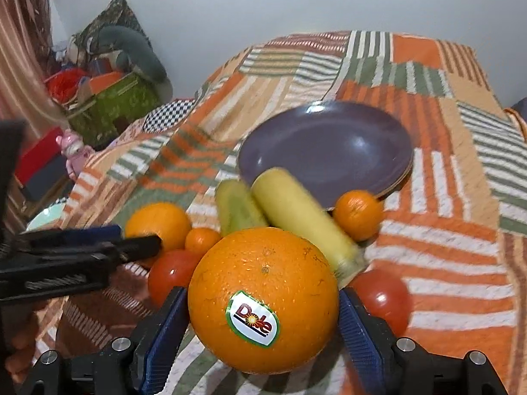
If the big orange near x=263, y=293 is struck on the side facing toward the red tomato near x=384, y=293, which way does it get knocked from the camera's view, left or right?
left
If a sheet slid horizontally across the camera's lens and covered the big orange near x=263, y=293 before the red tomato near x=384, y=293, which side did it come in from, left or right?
left
